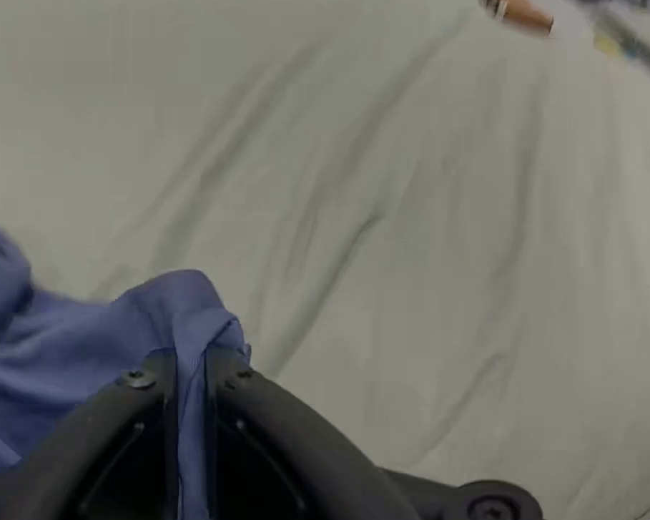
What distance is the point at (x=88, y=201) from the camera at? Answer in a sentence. From the lens, the point at (x=88, y=201) is about 182 millimetres away.
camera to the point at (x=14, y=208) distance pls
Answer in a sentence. The point at (x=14, y=208) has a depth from the camera of 170 millimetres.
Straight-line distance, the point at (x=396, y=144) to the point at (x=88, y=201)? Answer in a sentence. The straight-line distance between the point at (x=396, y=144) and the point at (x=88, y=201) is 180 millimetres.
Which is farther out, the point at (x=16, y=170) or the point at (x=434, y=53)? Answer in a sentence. Comparing the point at (x=434, y=53) and the point at (x=16, y=170), the more distant object is the point at (x=434, y=53).
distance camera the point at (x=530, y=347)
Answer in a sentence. The distance from the camera to the point at (x=530, y=347) is 186 millimetres.
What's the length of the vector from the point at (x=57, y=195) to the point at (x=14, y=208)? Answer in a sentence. In the real scene, the point at (x=57, y=195) and the point at (x=14, y=208) are separated by 26 millimetres, point to point.
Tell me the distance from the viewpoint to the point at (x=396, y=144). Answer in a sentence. The point at (x=396, y=144) has a depth from the camera of 240 millimetres.
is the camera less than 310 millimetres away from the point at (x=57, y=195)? yes
